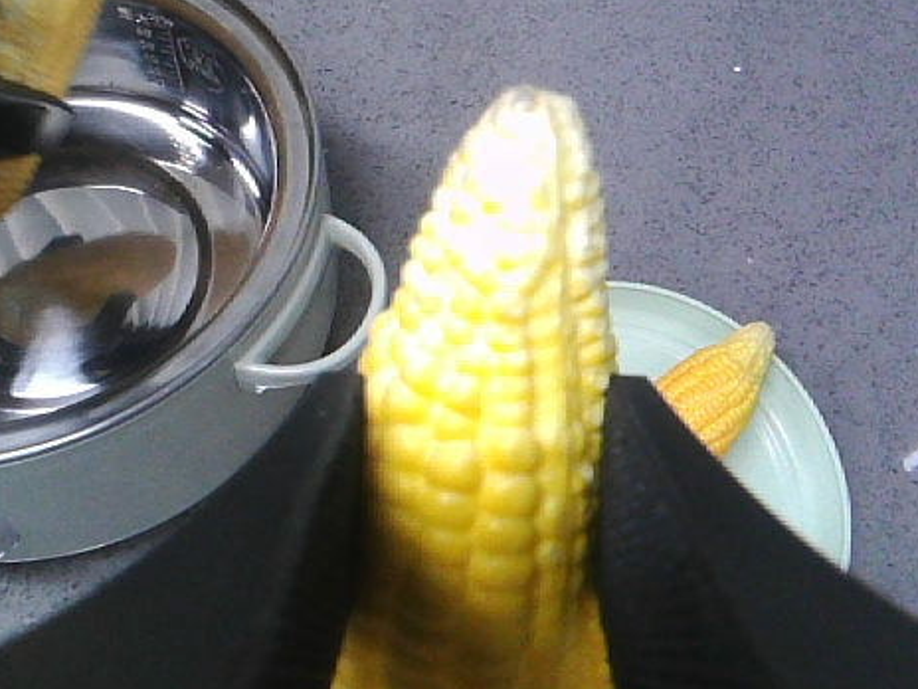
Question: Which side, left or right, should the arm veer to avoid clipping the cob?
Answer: Right.

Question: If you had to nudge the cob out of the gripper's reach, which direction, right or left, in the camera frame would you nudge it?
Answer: Left.

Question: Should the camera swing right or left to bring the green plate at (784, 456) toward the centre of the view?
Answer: Right.

